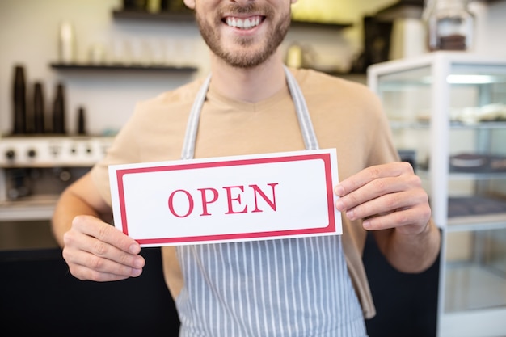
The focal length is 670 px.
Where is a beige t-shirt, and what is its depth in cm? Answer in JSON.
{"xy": [259, 135], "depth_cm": 106.7}
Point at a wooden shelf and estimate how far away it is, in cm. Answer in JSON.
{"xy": [191, 19], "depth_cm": 264.3}
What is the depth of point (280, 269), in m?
1.010
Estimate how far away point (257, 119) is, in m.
1.077
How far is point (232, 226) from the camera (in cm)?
94.6
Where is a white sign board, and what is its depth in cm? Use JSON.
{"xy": [227, 199], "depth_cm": 94.4}
